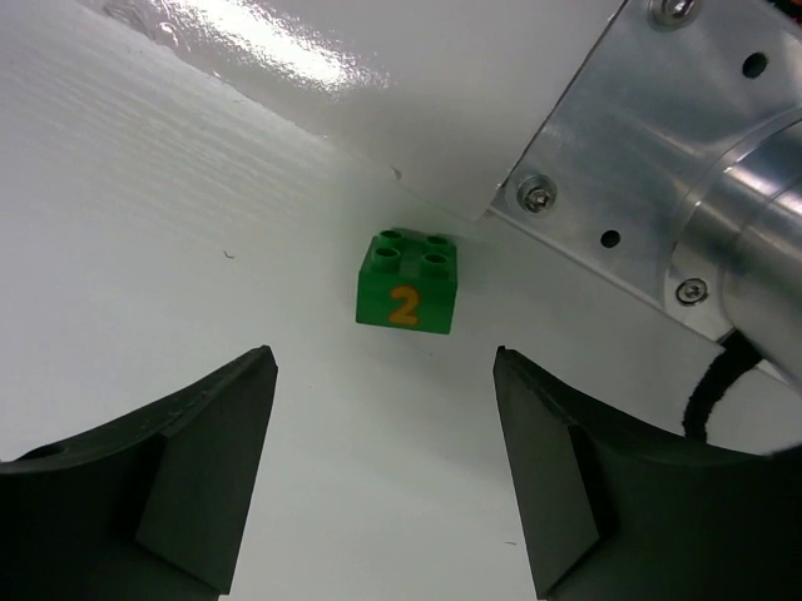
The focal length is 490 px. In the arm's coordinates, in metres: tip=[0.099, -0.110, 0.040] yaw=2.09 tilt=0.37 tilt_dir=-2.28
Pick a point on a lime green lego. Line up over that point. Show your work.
Lime green lego: at (407, 274)
Spot straight below the gripper: (391, 334)
Offset right in the image ~ 0.005 m
Offset up in the image ~ 0.021 m
Image right, in the arm's axes = (cos(yaw), sin(yaw)) = (cos(2.09), sin(2.09)) = (-0.496, 0.868)
Image up, in the arm's axes = (-sin(yaw), cos(yaw)) = (-0.868, -0.496)
Move = offset right * image right + offset up * image up = 0.005 * (-0.496, 0.868) + 0.021 * (-0.868, -0.496) = (-0.021, -0.006) m
Goal = tip + move = (0.099, -0.110) + (-0.021, -0.006) = (0.078, -0.116) m
Length of the move = sqrt((-0.021)**2 + (-0.006)**2) = 0.022 m
Lined up before moving (within 0.02 m)? 0.022 >= 0.02, so no
